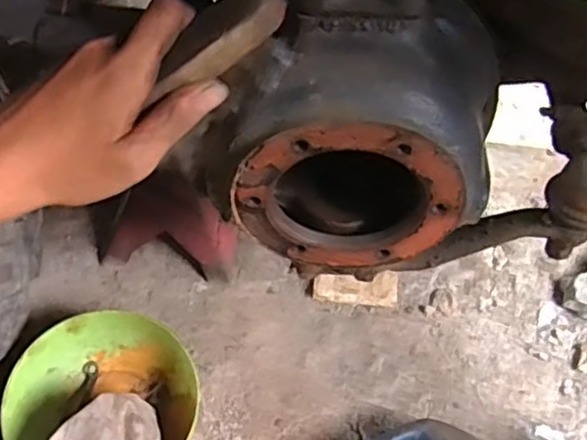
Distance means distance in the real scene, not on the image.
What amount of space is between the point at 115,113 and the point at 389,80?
0.480 feet

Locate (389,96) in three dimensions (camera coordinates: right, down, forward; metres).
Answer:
(0.051, -0.066, 0.359)

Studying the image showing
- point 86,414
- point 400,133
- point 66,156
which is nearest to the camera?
point 66,156

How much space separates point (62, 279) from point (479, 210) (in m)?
0.570

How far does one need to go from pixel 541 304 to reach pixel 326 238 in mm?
466

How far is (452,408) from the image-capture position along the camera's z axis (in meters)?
0.737

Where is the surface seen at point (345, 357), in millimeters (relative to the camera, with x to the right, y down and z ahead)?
(61, 163, 761)

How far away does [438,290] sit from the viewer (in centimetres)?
82.1

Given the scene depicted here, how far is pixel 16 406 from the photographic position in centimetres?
64.3

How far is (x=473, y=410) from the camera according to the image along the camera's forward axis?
735 millimetres

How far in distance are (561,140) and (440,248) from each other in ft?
0.361

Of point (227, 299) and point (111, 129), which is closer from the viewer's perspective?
point (111, 129)

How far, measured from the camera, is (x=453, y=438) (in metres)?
0.653

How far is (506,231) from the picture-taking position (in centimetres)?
47.2

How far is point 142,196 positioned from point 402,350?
356 mm

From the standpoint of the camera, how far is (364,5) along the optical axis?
0.363 meters

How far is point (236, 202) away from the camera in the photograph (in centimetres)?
41.3

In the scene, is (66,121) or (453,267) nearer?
(66,121)

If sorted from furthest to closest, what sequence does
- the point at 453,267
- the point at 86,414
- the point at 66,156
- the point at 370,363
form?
the point at 453,267 → the point at 370,363 → the point at 86,414 → the point at 66,156

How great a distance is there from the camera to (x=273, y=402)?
73.2cm

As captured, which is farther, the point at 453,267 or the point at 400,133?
the point at 453,267

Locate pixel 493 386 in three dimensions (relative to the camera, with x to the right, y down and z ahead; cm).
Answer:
(23.2, 19.4, 75.9)

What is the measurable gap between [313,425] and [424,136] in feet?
1.461
